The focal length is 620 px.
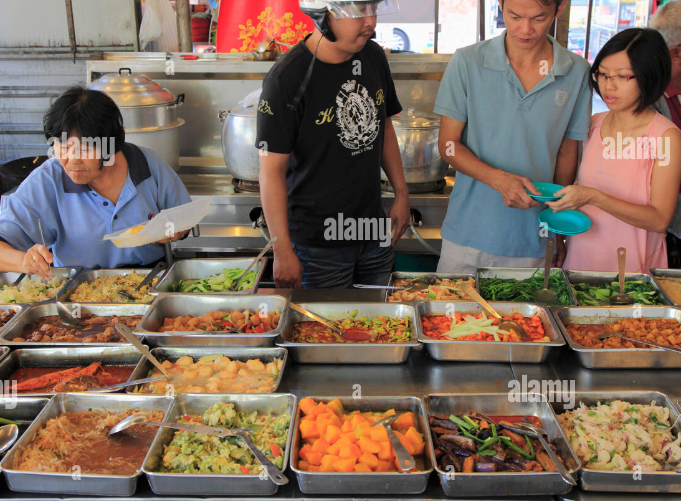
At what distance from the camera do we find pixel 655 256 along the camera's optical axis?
2687 millimetres

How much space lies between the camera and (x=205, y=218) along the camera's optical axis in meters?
3.79

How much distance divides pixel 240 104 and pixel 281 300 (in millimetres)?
1691

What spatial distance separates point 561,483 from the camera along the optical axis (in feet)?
4.49

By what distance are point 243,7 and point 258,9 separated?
0.39 feet

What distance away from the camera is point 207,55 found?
426cm

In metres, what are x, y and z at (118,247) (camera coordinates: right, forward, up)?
(-0.94, 2.65, 0.01)

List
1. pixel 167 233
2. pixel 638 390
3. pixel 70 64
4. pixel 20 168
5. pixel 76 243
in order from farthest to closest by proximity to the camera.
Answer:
pixel 70 64 > pixel 20 168 > pixel 76 243 > pixel 167 233 > pixel 638 390

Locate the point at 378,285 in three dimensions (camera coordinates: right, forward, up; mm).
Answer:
(162, 2633, -150)

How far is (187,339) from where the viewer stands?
197 cm

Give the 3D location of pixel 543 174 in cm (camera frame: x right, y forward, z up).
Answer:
(90, 274, 34)

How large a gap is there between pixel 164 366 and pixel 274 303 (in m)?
0.49

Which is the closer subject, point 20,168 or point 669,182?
point 669,182

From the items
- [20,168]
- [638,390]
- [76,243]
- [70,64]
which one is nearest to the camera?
[638,390]

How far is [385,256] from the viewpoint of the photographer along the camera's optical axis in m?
2.94

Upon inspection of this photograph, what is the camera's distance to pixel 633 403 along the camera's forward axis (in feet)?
5.58

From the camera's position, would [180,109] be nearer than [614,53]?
No

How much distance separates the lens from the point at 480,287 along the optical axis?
2425 mm

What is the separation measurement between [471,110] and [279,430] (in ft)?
5.69

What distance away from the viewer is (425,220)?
146 inches

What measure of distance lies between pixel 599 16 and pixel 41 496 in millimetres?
10271

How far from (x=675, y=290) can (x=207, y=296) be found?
1.79 metres
